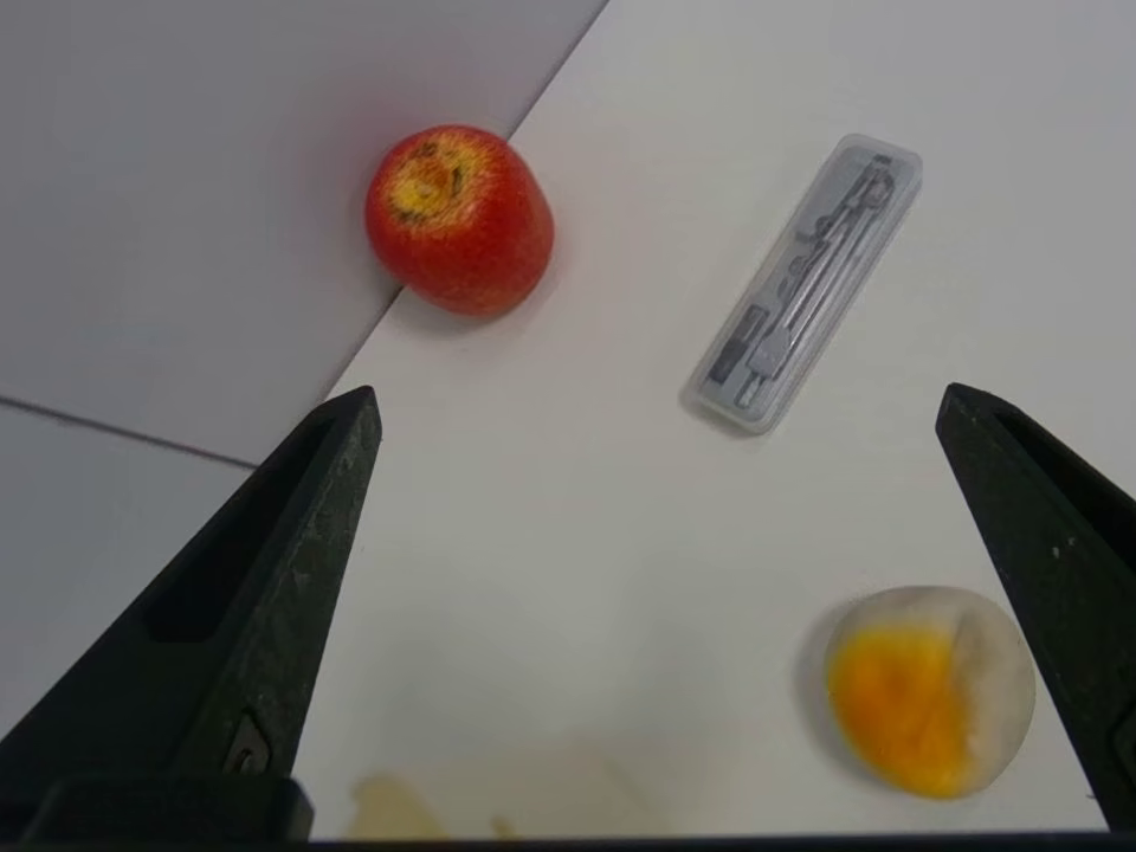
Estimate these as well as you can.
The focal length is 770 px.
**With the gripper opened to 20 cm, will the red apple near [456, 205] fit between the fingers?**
Yes

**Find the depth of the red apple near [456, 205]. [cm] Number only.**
30.8

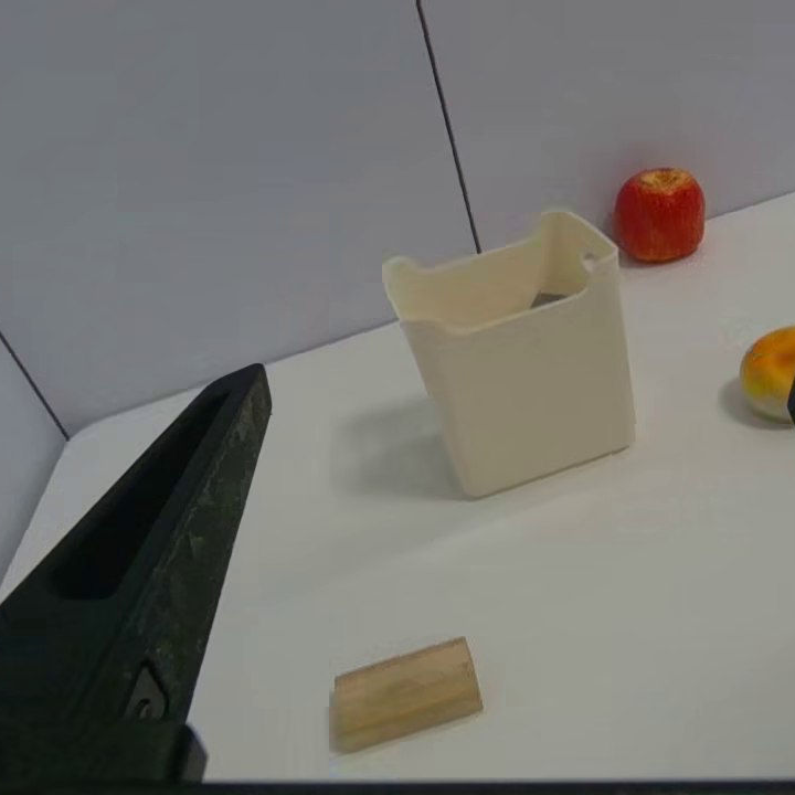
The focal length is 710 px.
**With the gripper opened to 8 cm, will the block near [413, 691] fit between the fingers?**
Yes

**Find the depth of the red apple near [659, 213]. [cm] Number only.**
59.4

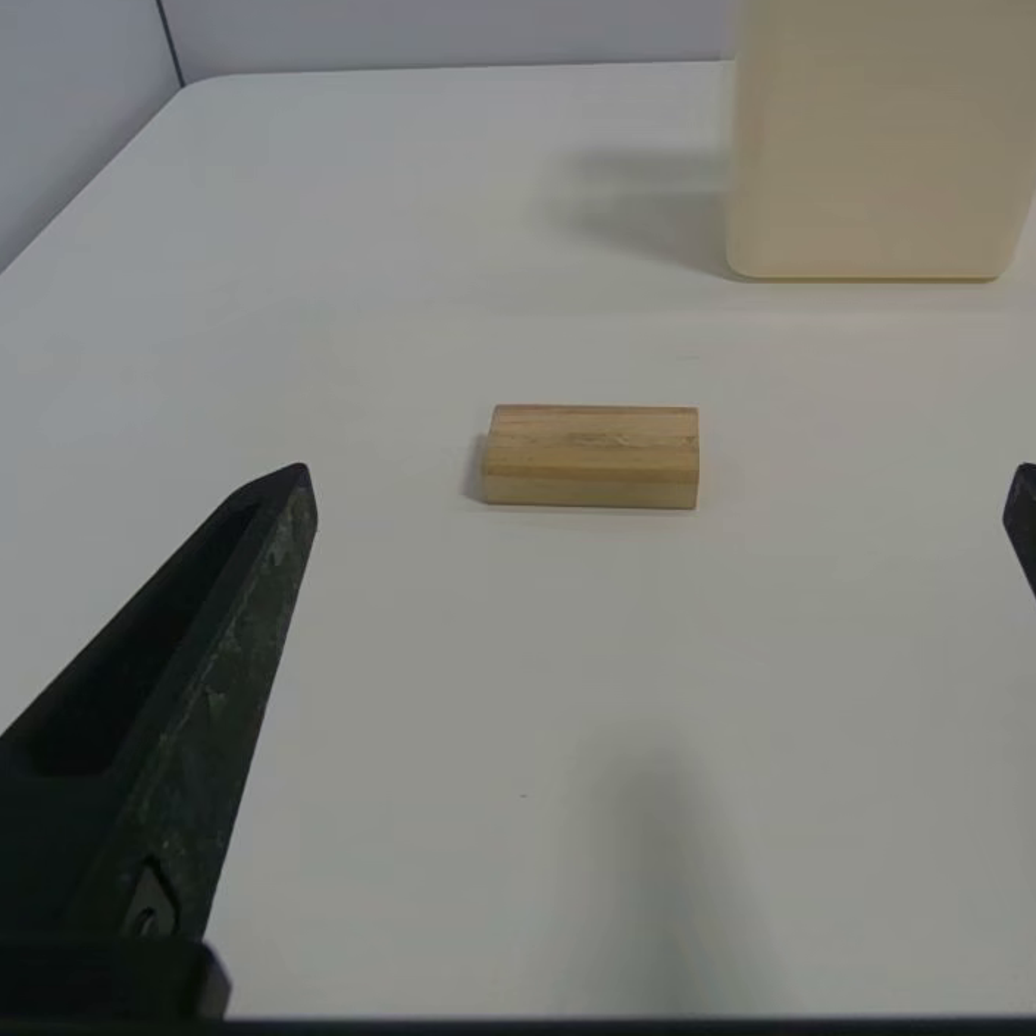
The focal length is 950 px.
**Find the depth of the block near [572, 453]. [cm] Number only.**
27.4

